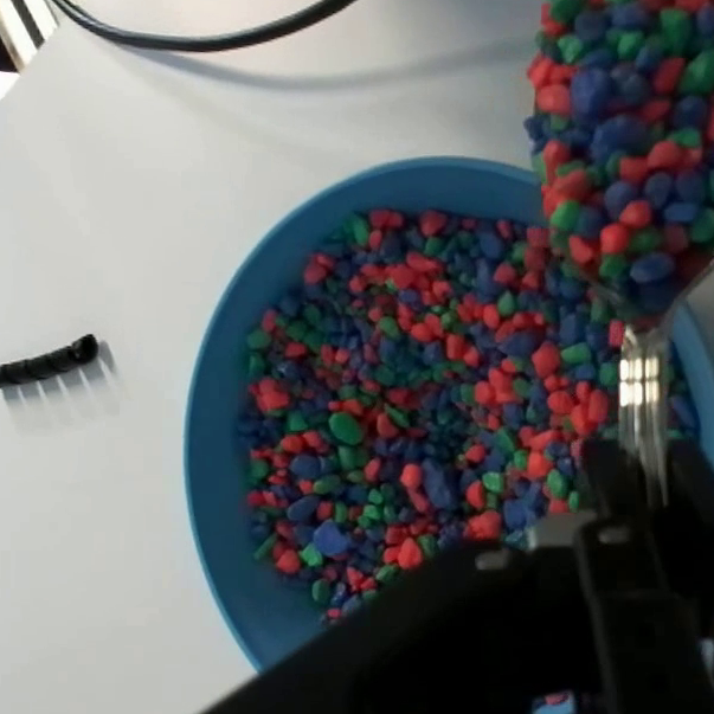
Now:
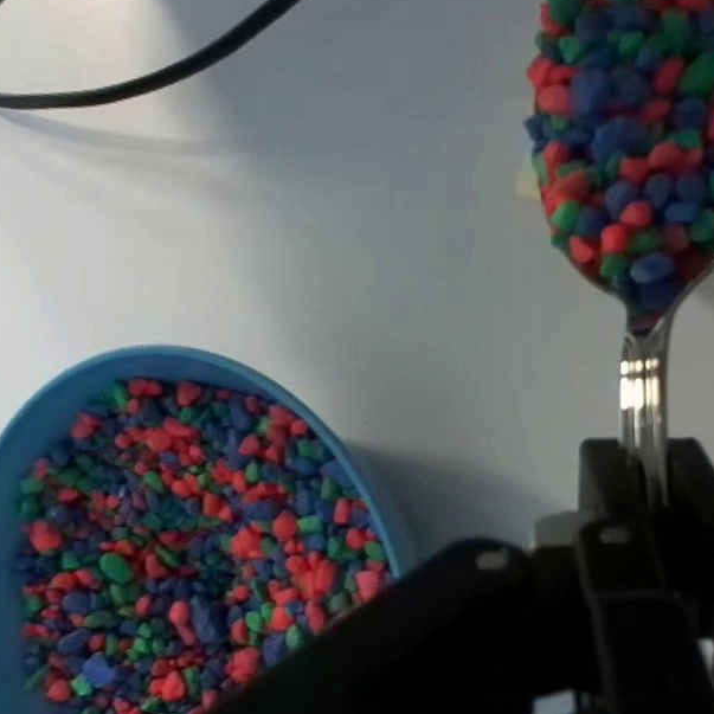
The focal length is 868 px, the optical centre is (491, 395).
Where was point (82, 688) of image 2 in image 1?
[312, 558]
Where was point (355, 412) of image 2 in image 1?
hidden
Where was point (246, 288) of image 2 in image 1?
[461, 138]
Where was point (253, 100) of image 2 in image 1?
out of view
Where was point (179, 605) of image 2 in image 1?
[411, 468]
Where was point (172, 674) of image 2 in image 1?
[407, 541]
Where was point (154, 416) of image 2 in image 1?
[395, 250]
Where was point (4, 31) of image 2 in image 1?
out of view
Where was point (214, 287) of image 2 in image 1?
[424, 141]
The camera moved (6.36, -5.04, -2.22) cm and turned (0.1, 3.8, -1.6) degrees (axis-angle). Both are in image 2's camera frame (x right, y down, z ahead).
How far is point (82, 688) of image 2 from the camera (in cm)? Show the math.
Match in image 1: (312, 558)
Lens distortion: small
Corrected for the turn = (312, 558) rotated by (-0.1, -3.8, 1.6) degrees = (246, 556)
Disparity in x = 246 - 82 = 164 px
Pixels from centre = 246 - 491 = -245 px
Depth = (focal length * move right - pixels from centre * move ahead) / disparity = (868 * 6.36 - (-245) * (-2.22)) / 164 = (5520.48 - 543.9) / 164 = 4976.58 / 164 = 30.3 cm
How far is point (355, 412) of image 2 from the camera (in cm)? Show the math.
Match in image 1: hidden, so can't triangulate
Depth ~ 31.2 cm
